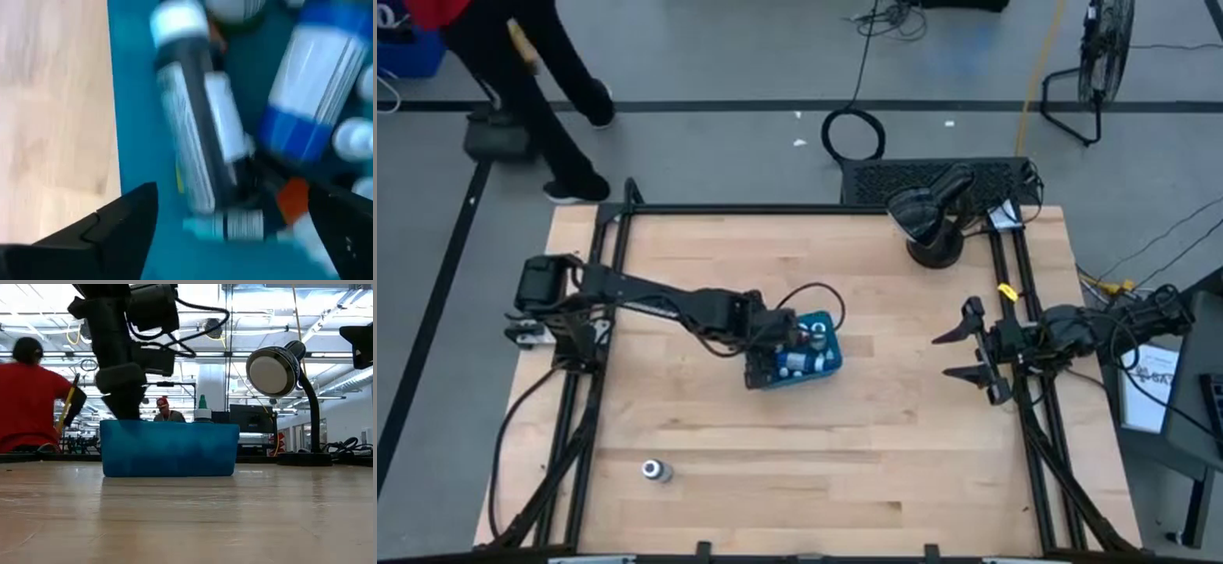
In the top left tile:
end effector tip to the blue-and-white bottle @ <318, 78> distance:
59 millimeters
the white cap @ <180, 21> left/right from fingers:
23 millimeters to the left
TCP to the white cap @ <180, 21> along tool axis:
26 millimeters
